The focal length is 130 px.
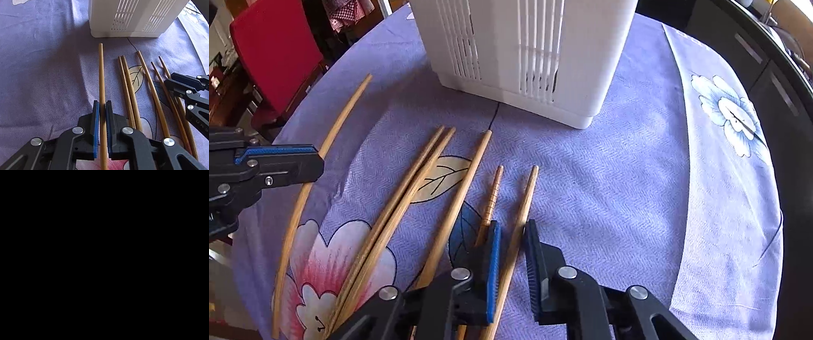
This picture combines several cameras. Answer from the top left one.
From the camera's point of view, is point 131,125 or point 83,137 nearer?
point 83,137

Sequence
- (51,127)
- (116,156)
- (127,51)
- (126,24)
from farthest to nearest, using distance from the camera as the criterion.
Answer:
1. (127,51)
2. (126,24)
3. (51,127)
4. (116,156)

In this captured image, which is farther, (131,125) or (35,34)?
(35,34)

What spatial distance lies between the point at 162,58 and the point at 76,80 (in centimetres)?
14.9

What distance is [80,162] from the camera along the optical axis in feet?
0.476

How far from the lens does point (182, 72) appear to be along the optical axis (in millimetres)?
210

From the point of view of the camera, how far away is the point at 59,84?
0.171 m

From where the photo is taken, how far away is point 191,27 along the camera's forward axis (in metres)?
0.264

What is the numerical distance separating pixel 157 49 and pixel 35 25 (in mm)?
222

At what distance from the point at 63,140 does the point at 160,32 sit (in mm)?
221

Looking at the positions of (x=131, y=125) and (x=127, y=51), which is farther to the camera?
(x=127, y=51)

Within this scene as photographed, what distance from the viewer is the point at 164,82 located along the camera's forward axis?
7.51 inches

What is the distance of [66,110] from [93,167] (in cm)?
8.3

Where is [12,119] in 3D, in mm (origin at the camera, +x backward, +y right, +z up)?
(-145, -124, -51)

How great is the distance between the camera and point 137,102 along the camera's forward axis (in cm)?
18.0

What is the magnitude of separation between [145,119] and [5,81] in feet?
0.693

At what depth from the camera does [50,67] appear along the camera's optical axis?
176 mm

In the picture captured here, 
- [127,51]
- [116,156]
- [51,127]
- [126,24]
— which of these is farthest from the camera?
[127,51]

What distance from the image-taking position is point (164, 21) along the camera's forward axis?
177mm

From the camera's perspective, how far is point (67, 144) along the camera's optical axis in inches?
2.65

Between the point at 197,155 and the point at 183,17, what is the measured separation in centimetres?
32.1

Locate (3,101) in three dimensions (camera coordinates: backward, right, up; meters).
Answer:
(-0.149, -0.144, -0.027)

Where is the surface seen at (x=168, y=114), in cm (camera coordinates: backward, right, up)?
(-18.2, 9.7, -4.7)
